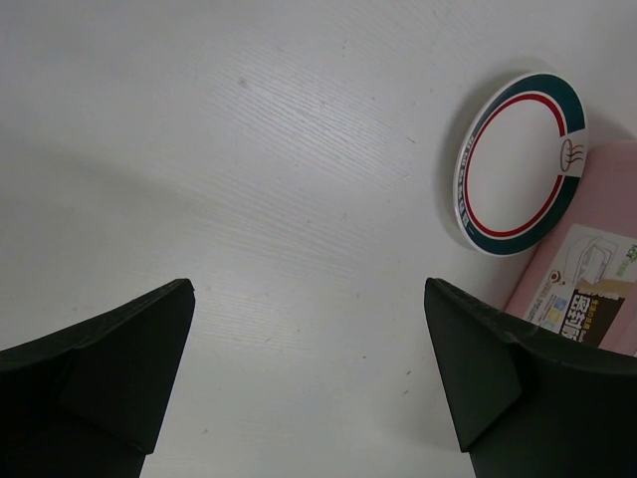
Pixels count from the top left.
If the plate @ (523, 151) were moved to the right, would it end up farther from the gripper?
Options: Yes | No
Yes
With the plate @ (523, 151) as the fixed target, is the label @ (589, 281) moved down or up in the image?
Options: up | down
up
gripper too close to the label @ (589, 281). which way should it move sideways, left or right?
Options: right | left
left
